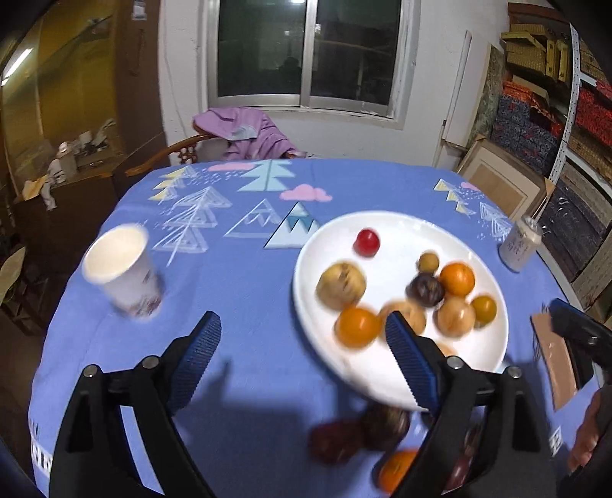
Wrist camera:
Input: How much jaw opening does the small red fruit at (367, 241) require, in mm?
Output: roughly 31 millimetres
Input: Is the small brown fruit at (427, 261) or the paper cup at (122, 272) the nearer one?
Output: the paper cup
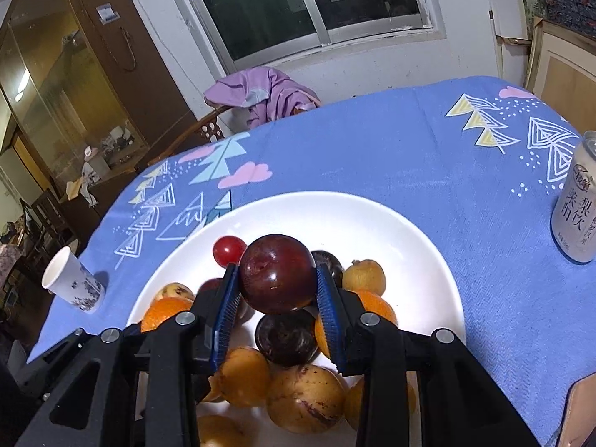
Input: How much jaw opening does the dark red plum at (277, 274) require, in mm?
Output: roughly 35 millimetres
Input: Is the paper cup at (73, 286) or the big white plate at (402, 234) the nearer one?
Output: the big white plate
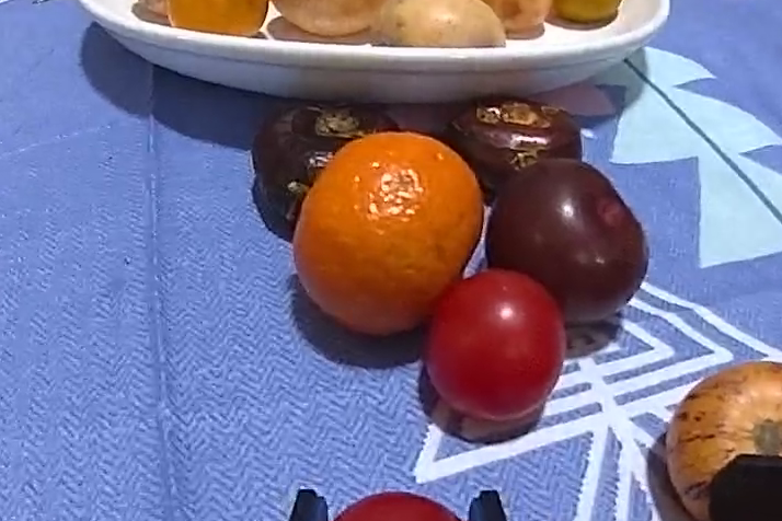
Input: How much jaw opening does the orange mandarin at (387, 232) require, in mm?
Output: roughly 37 millimetres
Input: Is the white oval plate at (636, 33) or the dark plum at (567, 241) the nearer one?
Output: the dark plum
